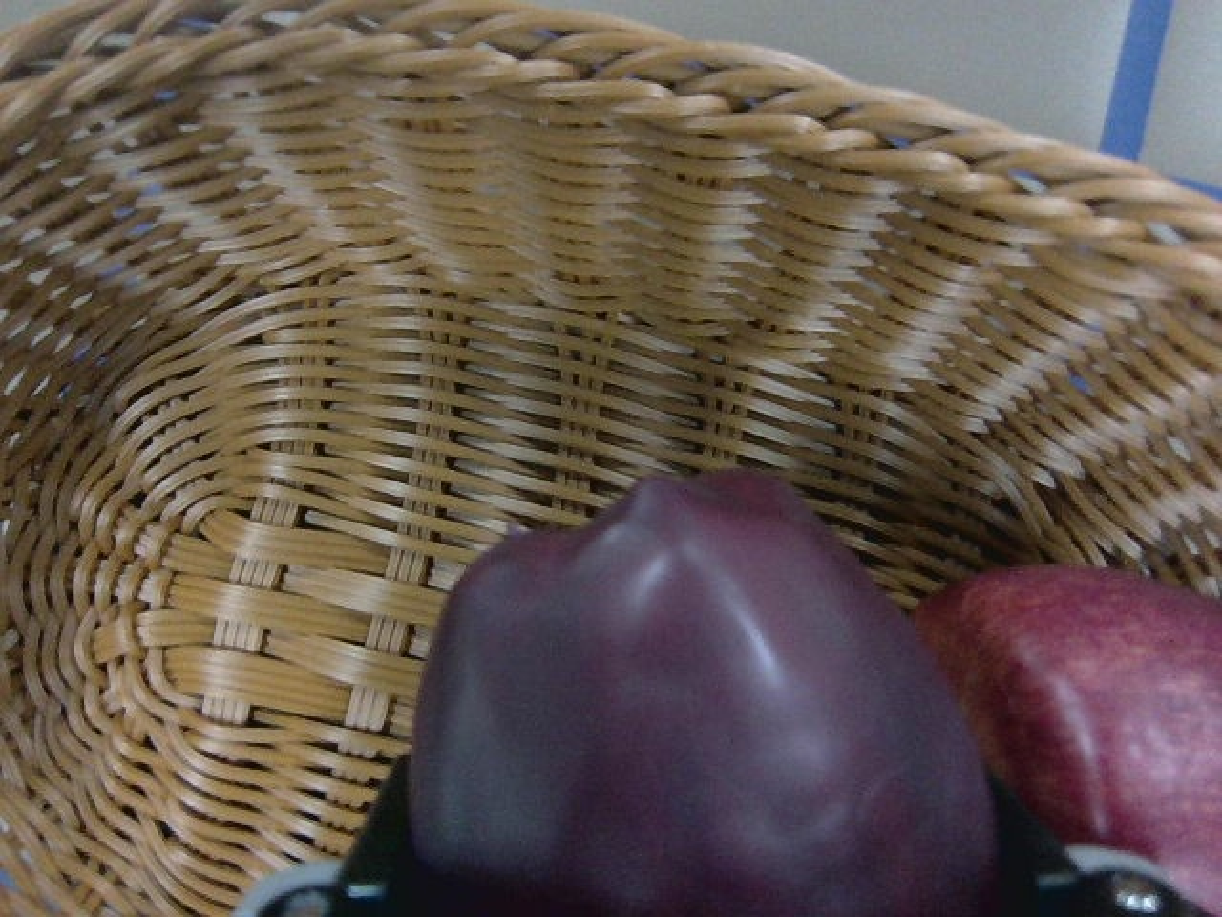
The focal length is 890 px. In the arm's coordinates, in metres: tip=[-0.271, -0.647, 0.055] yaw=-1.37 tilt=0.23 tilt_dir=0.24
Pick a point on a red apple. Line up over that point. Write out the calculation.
Red apple: at (1083, 669)
Going straight down, the gripper lands at: (680, 778)
Error right in the image: about 0.061 m
Error up in the image: about 0.020 m
Image right, in the arm's axes = (cos(yaw), sin(yaw)) = (cos(-1.37), sin(-1.37)) = (0.199, -0.980)
Image up, in the arm's axes = (-sin(yaw), cos(yaw)) = (0.980, 0.199)
Move = error right * image right + error up * image up = 0.061 * (0.199, -0.980) + 0.020 * (0.980, 0.199) = (0.032, -0.056) m
New position = tip + move = (-0.271, -0.647) + (0.032, -0.056) = (-0.239, -0.703) m
Distance to move = sqrt(0.032^2 + (-0.056)^2) = 0.064 m
Lined up before the move (within 0.02 m)? 0.064 >= 0.02, so no
